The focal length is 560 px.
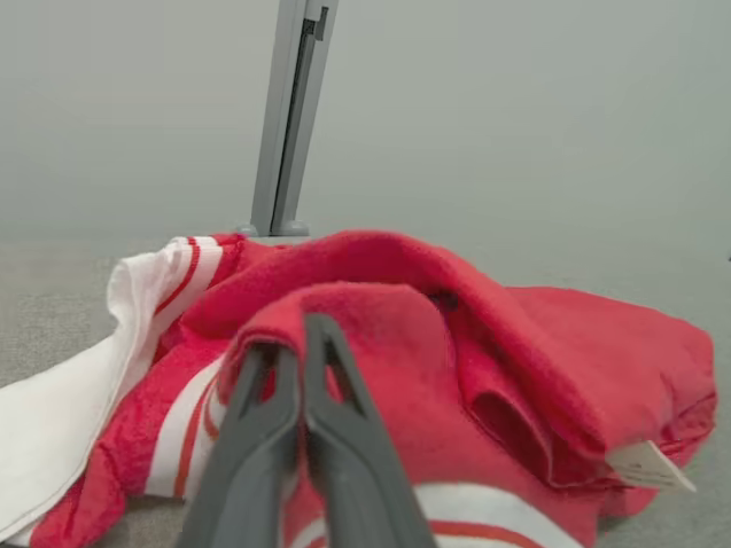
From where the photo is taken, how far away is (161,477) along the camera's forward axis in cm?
17.2

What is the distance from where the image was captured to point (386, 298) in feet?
0.452

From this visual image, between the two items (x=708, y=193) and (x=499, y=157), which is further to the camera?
(x=708, y=193)

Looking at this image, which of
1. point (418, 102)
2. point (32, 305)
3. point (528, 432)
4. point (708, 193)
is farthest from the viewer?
point (708, 193)

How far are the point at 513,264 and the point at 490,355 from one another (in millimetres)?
318

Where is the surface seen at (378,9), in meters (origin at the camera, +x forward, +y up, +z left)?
(0.650, 0.302, -0.014)

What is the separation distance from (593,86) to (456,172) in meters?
0.233

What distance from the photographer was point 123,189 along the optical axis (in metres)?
0.612

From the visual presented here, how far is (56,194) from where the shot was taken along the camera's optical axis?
0.582 m

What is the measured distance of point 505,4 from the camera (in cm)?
71.0

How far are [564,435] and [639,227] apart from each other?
3.246 feet

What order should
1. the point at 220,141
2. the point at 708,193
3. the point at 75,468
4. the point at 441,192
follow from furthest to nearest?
the point at 708,193, the point at 441,192, the point at 220,141, the point at 75,468

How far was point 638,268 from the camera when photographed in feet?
1.712

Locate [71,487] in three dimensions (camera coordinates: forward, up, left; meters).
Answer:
(0.176, -0.072, 0.098)

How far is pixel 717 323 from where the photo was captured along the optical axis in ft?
1.465

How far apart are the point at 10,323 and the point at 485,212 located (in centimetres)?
71.8

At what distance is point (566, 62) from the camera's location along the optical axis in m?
0.791

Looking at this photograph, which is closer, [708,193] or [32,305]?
[32,305]

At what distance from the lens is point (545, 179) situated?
2.914 feet

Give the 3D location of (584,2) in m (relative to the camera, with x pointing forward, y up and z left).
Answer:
(0.754, 0.350, -0.282)

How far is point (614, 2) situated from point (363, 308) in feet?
2.642

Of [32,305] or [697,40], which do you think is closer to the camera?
[32,305]

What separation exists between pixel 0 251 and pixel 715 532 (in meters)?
0.407
